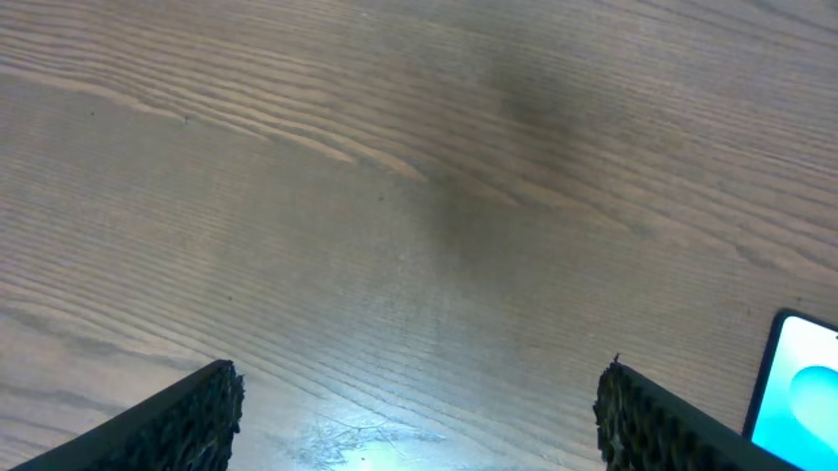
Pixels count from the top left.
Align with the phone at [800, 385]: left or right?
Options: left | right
right
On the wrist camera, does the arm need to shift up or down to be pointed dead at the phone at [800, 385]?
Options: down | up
down
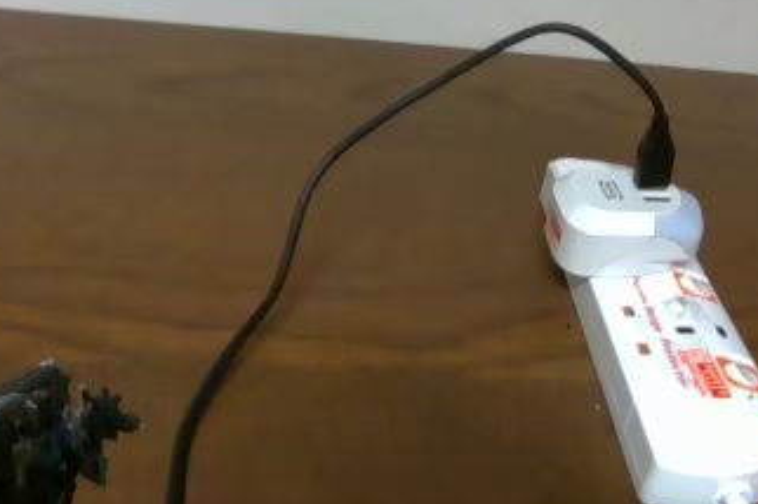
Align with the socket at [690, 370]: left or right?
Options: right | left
right
